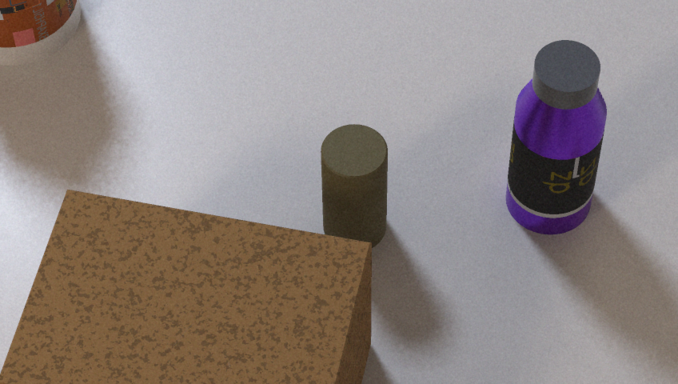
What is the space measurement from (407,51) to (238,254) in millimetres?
219

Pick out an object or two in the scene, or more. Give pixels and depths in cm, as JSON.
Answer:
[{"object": "cylinder", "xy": [354, 183], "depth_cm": 87.1}]

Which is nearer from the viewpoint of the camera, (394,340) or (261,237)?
(261,237)

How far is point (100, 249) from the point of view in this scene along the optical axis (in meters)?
0.817

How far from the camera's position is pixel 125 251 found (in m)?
0.816

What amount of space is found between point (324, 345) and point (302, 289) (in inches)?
1.15

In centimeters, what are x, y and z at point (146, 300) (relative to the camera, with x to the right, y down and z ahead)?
(-8.2, 4.6, 80.1)

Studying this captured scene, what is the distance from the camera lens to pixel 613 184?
94.2 centimetres

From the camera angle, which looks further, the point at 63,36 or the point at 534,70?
the point at 63,36

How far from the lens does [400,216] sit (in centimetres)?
93.2

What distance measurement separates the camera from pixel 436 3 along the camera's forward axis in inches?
39.78

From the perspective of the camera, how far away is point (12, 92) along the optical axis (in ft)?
3.212

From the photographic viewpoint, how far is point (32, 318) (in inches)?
31.37

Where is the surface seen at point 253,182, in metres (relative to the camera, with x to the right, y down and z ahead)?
(-0.043, -0.005, 0.945)

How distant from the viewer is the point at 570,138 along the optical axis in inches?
33.93

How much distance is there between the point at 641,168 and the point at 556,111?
110 millimetres

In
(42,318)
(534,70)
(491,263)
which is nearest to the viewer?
(42,318)

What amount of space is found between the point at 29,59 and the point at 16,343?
240 mm
